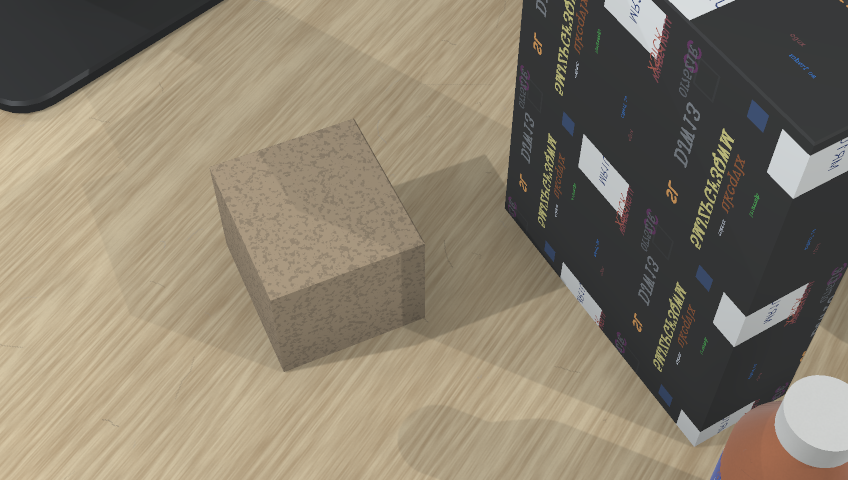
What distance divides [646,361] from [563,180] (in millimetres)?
93

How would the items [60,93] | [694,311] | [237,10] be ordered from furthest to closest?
1. [237,10]
2. [60,93]
3. [694,311]

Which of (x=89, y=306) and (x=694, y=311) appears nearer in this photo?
(x=694, y=311)

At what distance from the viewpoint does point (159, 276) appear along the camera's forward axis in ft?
2.010

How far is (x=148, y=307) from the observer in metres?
0.601

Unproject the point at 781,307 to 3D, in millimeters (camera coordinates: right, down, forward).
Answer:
(143, 27, 479)

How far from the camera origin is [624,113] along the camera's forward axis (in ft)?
1.585

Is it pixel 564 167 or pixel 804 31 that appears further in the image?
pixel 564 167

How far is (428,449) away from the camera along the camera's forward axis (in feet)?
1.821

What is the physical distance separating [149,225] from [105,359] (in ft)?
0.270

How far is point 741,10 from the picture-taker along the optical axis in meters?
0.421

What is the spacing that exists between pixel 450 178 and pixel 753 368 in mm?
205

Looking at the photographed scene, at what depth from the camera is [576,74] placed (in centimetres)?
50.5

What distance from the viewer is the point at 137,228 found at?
24.84 inches

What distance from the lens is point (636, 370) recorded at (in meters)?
0.576

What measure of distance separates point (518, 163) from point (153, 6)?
261mm

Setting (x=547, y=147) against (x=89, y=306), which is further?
(x=89, y=306)

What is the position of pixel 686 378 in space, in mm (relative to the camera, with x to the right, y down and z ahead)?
(116, 61, 533)

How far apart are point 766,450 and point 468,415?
166 millimetres

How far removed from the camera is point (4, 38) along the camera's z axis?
2.299ft

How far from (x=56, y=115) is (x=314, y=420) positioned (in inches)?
9.77

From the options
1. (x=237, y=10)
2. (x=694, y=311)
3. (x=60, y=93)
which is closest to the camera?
(x=694, y=311)

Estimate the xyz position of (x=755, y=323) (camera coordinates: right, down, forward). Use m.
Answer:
(0.132, 0.033, 0.477)
